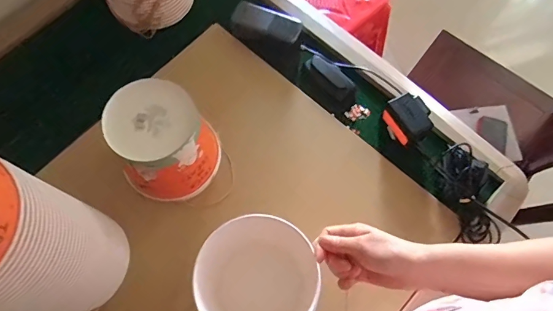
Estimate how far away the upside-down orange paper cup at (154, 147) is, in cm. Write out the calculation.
Edges: (125, 85), (198, 194)
Actual size ≈ 20.4 cm
Apparent size = sqrt((198 - 125)^2 + (194 - 85)^2) = 131 px
Focal length ≈ 400 px
Depth = focal length * actual size / apparent size = 400 * 20.4 / 131 = 62.3 cm
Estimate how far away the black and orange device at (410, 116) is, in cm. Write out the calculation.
Edges: (394, 98), (421, 141)
Actual size ≈ 8.7 cm
Apparent size = sqrt((421 - 394)^2 + (141 - 98)^2) = 51 px
Depth = focal length * actual size / apparent size = 400 * 8.7 / 51 = 68.2 cm
